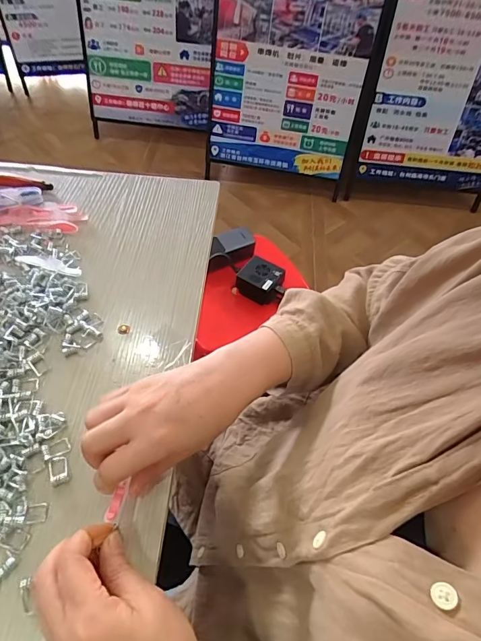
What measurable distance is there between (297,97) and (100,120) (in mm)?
901

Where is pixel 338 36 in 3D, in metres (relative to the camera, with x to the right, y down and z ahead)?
(0.382, -1.110, 1.544)

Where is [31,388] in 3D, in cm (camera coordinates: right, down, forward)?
(-19.5, 6.4, 36.8)

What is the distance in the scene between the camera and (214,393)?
0.310m

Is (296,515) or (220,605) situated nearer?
(296,515)

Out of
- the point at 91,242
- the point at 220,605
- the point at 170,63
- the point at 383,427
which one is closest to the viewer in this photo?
the point at 383,427

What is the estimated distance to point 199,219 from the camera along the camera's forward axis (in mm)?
527

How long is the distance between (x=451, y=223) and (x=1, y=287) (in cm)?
187.4

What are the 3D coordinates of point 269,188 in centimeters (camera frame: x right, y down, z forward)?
(12.9, -58.0, 173.6)

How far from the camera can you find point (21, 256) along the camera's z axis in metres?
0.452

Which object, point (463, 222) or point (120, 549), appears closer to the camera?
point (120, 549)

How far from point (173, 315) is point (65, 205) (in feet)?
0.745

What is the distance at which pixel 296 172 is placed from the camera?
173.7cm

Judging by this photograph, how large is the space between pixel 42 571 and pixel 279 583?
0.180 metres

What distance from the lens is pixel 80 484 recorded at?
32.6 centimetres

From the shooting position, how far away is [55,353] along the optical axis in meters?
0.394

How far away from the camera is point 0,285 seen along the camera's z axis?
43.1 centimetres

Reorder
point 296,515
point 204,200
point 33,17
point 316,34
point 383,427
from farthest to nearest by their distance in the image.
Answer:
point 33,17 → point 316,34 → point 204,200 → point 296,515 → point 383,427

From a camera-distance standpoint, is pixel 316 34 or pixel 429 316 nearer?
pixel 429 316

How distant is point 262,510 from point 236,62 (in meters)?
1.688

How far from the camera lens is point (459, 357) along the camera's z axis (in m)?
0.236

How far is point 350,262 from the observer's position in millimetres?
1649

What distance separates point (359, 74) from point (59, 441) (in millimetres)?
1748
